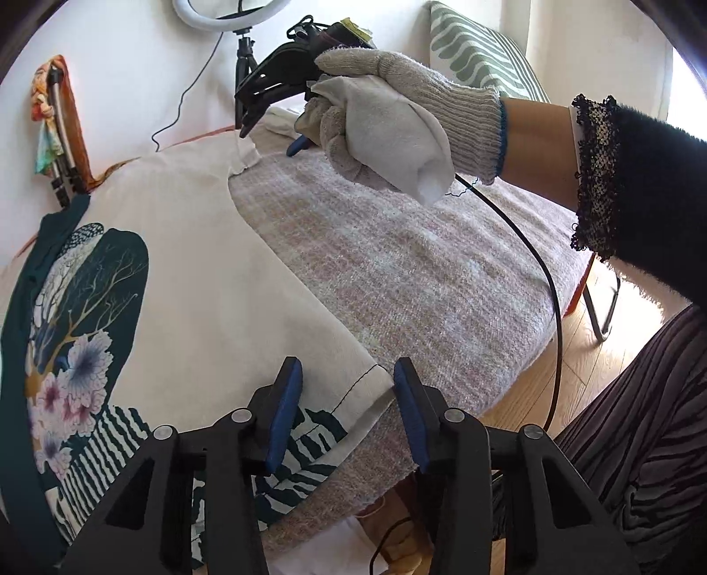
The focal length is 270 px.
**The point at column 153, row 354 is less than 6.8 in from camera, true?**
Yes

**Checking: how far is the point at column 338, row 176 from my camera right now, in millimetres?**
240 mm

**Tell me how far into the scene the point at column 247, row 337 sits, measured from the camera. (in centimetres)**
12.7 cm

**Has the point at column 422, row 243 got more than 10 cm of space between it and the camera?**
Yes

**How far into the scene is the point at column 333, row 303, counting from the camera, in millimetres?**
143 mm

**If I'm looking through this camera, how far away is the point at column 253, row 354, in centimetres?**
12.1 cm

